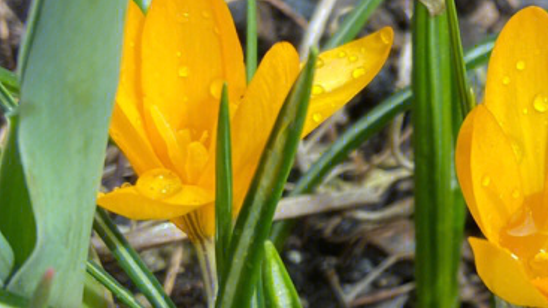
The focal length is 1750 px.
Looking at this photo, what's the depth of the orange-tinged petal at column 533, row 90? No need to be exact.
25 centimeters
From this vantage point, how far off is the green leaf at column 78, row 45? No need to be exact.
21 centimeters
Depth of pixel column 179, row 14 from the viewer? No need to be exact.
25 centimeters
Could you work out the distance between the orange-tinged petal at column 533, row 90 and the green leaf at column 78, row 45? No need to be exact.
7 centimeters
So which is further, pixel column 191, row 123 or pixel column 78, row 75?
Pixel column 191, row 123
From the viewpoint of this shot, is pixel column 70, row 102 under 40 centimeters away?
Yes
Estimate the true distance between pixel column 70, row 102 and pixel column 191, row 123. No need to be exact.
4 centimeters
